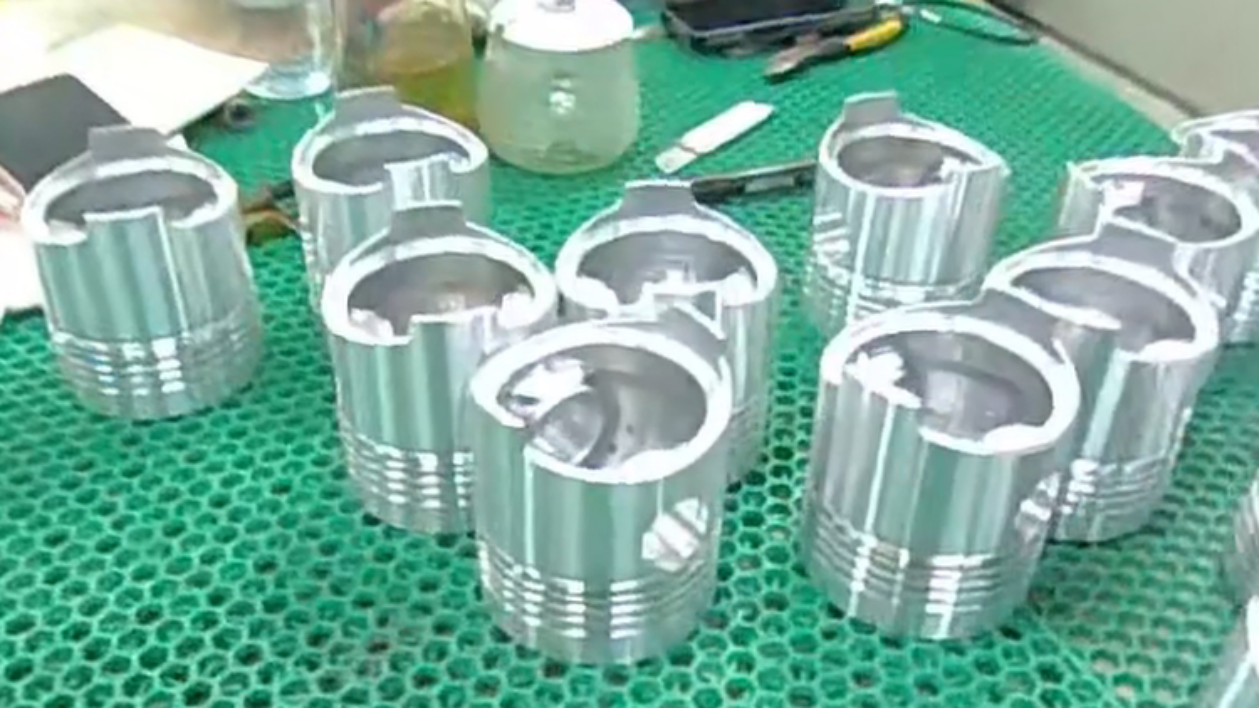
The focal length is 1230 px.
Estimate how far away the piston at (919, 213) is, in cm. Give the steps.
Endpoints: (893, 91), (893, 308)
Actual size ≈ 10.4 cm
Size in pixels = 308 − 91 = 217 px
Distance = focal length × actual size ÷ size in pixels = 1230 × 10.4 ÷ 217 = 58.9 cm
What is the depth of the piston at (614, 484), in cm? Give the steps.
Endpoints: (598, 321), (598, 664)
Actual size ≈ 11.9 cm
Size in pixels = 664 − 321 = 343 px
Distance = focal length × actual size ÷ size in pixels = 1230 × 11.9 ÷ 343 = 42.7 cm
